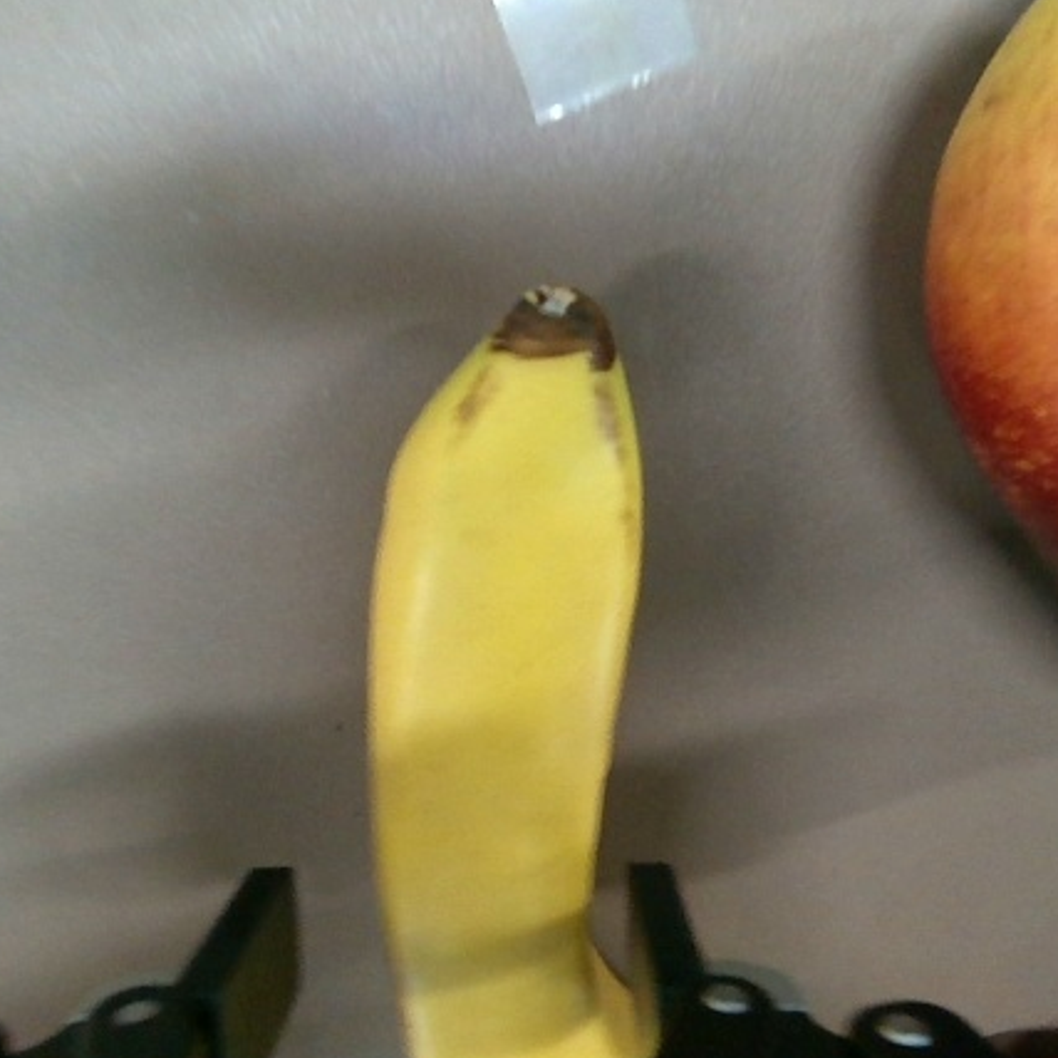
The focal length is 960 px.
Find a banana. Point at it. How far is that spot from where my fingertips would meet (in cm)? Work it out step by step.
Where the fingertips would meet: at (462, 913), depth ≈ 16.4 cm
Banana: at (511, 509), depth ≈ 12.0 cm
Forward = object depth − fingertip depth = 12.0 − 16.4 = -4.4 cm
Right of the fingertips ≈ 0.9 cm
Down from the fingertips ≈ -6.7 cm
Total distance = √(forward² + right² + down²) = √((-4.4)² + 0.9² + (-6.7)²) = 8.1 cm
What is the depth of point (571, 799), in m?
0.13
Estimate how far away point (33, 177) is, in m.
0.13
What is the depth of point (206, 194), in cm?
13.0
